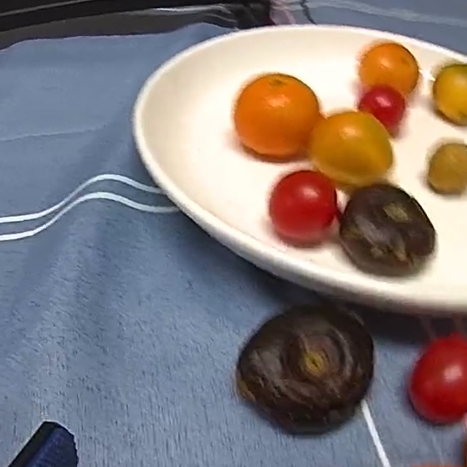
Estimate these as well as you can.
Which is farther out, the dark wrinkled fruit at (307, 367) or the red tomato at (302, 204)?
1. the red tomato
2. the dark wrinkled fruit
1
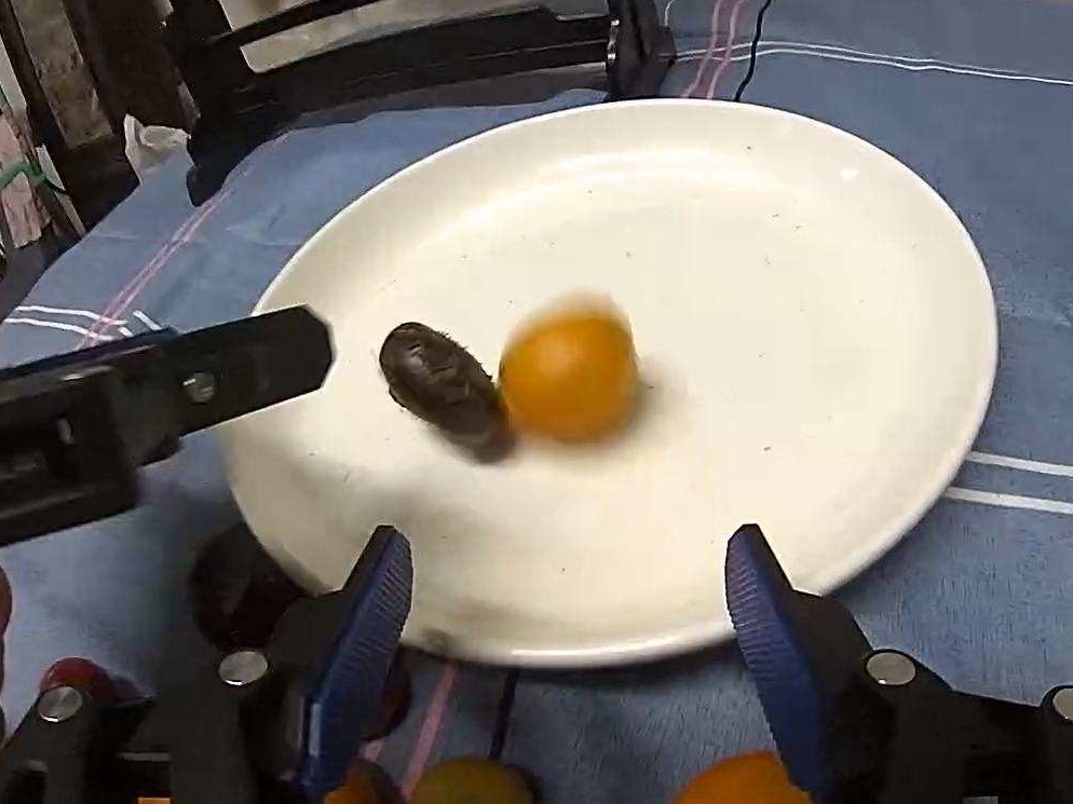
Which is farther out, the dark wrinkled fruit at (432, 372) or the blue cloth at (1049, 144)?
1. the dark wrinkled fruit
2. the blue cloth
2
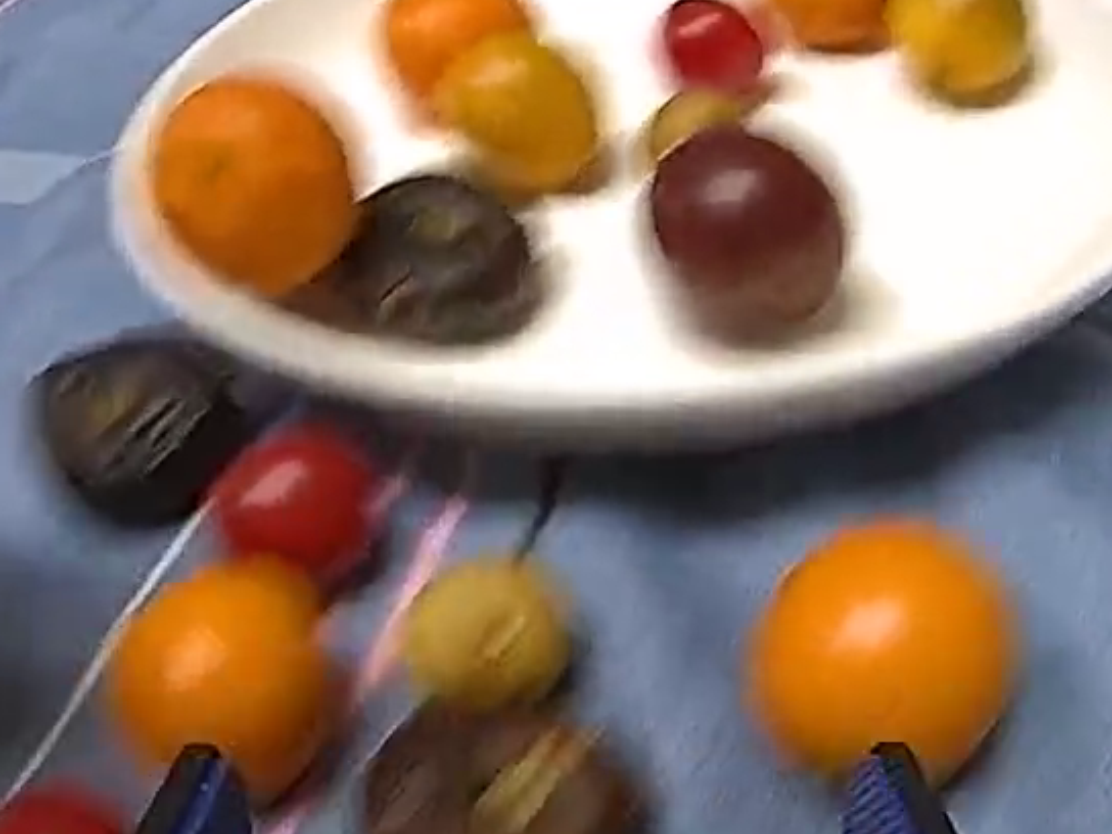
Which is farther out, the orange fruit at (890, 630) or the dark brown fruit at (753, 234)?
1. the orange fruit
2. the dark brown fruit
2
